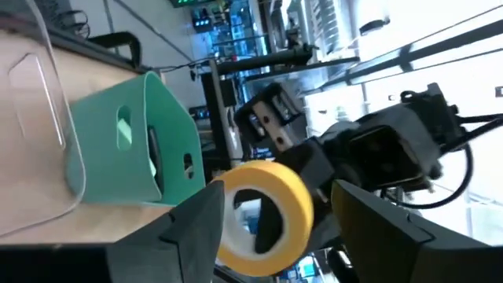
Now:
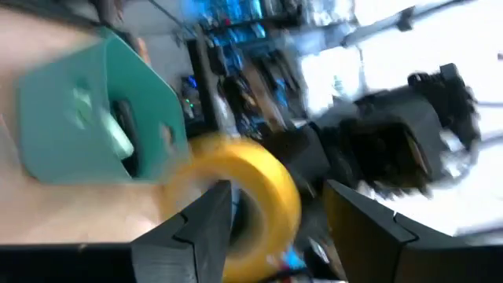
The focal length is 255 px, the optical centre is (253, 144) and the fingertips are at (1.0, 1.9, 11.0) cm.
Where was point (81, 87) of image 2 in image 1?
[124, 115]
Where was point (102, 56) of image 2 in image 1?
[142, 89]
